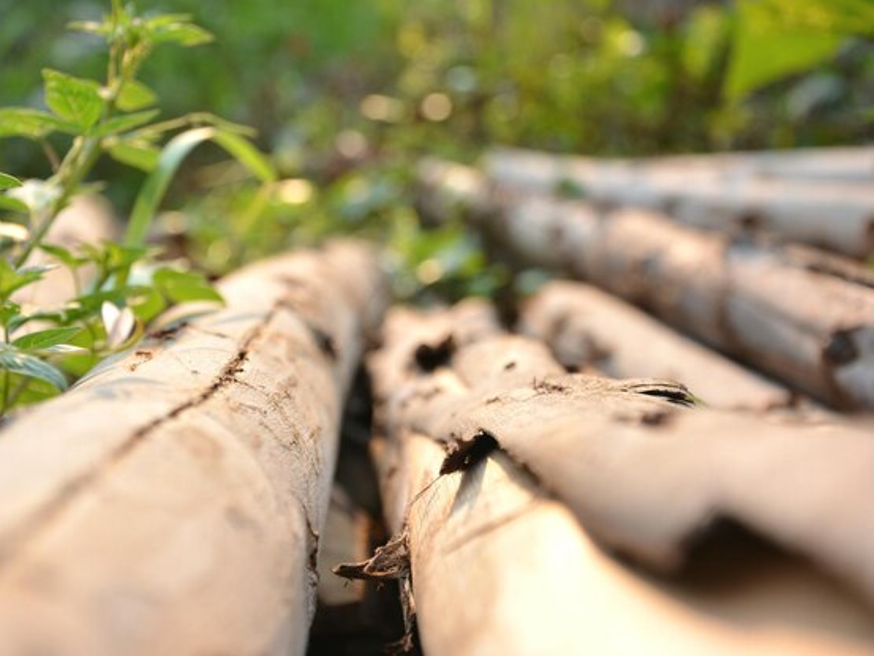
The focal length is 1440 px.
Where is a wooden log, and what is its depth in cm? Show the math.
Location: (639, 346)
Edges: (525, 302), (791, 403)
Size in pixels = √((791 - 525)² + (403 - 302)²) = 285 px
True size ≈ 25.0 cm
Depth = focal length · true size / size in pixels = 1440 · 25.0 / 285 = 126.3 cm
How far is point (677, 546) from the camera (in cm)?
69.3
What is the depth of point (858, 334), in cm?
106.5
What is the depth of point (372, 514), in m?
1.07
